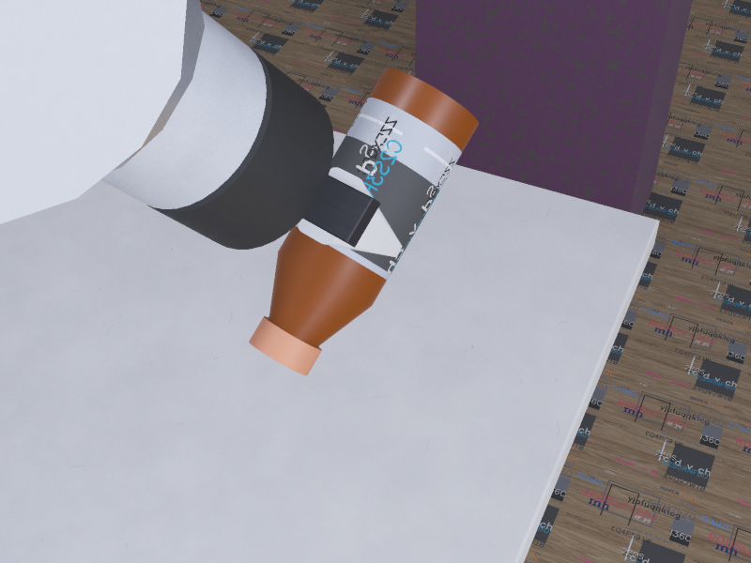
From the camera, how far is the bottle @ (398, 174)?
approx. 18.9 inches

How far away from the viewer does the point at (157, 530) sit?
approx. 28.3 inches

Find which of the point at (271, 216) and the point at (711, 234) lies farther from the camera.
the point at (711, 234)

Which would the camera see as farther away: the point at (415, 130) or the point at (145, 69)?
the point at (415, 130)

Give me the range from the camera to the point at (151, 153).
approx. 14.8 inches

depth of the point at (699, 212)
approx. 86.4 inches

